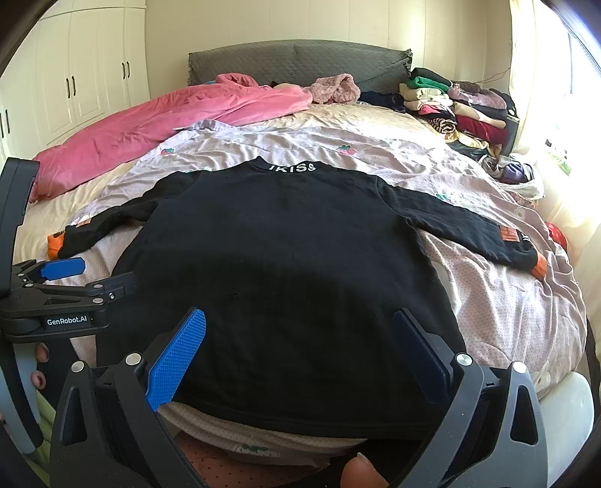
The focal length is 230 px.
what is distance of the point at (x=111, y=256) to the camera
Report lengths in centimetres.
Maybe 27 cm.
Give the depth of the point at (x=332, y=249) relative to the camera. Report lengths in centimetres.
Maybe 28 cm.
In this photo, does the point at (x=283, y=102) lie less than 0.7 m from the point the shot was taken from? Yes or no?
no
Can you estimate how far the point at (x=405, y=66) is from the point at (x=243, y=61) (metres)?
It comes to 1.52 m.
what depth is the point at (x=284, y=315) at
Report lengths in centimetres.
22 cm from the camera.
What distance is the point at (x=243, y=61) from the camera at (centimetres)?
The depth is 164 cm.
